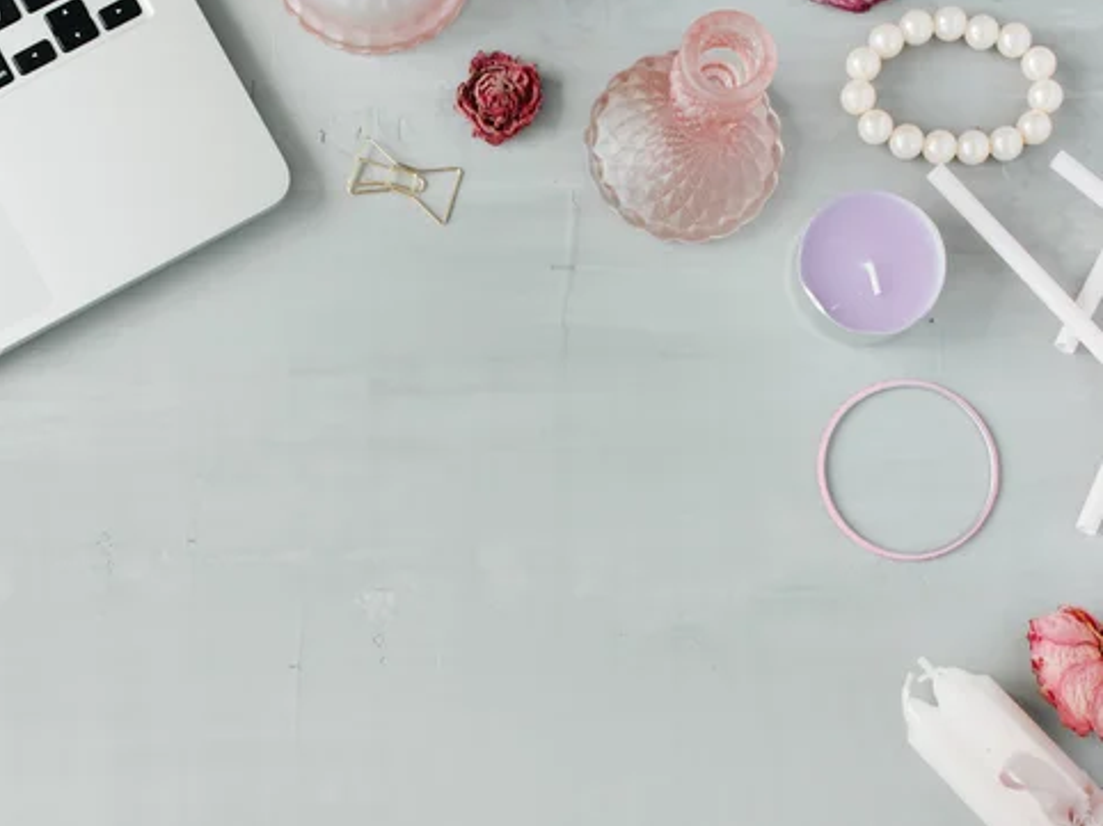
Say how far the pearl bracelet at (x=943, y=140) is from the fluted pink glass vase at (x=692, y=133). Give it in mm.
=> 106 mm.
How much distance lies between the pink bangle at (x=831, y=497) and point (x=248, y=417), point to point? Give it in mm.
=> 238 mm.
Camera-to-fluted pink glass vase at (x=692, y=133) range? Give it in mm.
=> 904 mm.
What's the distance between point (x=1065, y=255) and the lilac candle at (x=873, y=264)? Give it in mm.
=> 80 mm.
How far from the camera would you say the lilac candle at (x=873, y=264) is? Give it in mm.
=> 928 mm.
How far does the pearl bracelet at (x=943, y=140) lie from the point of view of this shot? Give it in mm.
=> 925 mm.
I want to know how far point (x=248, y=417) is from the camera. Give it in mm.
=> 928 mm.
i need the depth for the pink bangle at (x=831, y=497)
Give it in mm.
=> 928 mm.
